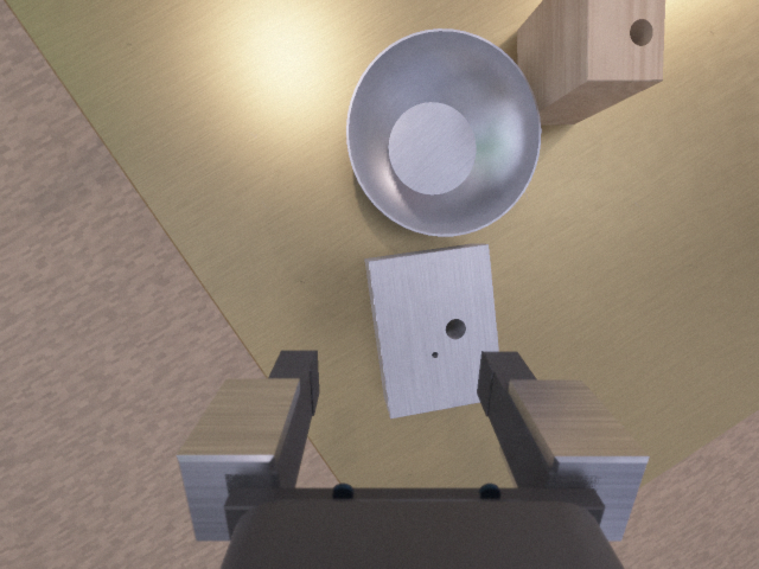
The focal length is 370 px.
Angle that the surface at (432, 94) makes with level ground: 30 degrees
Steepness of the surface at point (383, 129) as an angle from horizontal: 31 degrees
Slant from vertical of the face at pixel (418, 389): 90 degrees
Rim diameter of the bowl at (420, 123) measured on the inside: 12.3 cm
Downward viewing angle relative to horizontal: 81 degrees
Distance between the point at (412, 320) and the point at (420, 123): 13.9 cm
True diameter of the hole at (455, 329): 1.4 cm
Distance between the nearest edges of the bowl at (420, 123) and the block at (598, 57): 0.6 cm
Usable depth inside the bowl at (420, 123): 3.4 cm
